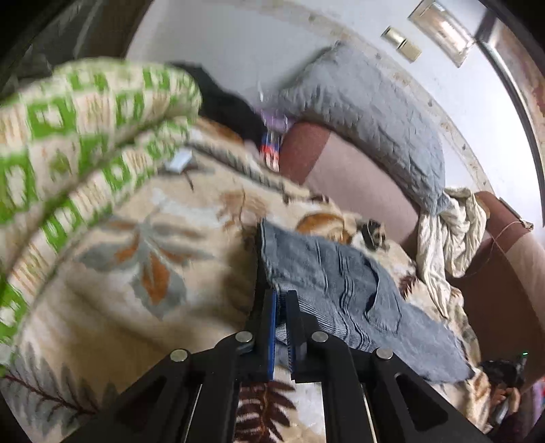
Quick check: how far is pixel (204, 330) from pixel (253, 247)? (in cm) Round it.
~13 centimeters

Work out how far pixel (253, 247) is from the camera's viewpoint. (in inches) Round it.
~11 inches

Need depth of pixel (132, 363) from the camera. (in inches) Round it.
~4 inches

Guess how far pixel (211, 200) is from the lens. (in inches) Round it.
~11 inches

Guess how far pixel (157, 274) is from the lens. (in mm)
~173 millimeters

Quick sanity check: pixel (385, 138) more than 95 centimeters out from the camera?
no

